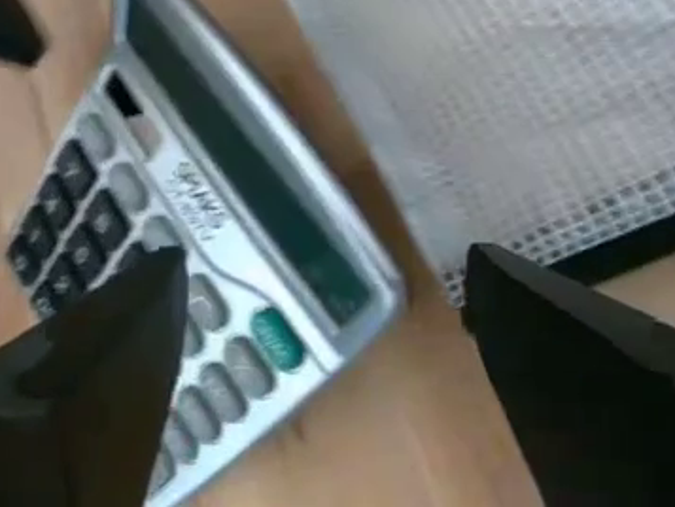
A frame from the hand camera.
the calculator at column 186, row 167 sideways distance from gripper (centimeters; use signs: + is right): -3.5
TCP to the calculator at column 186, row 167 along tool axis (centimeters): 6.2
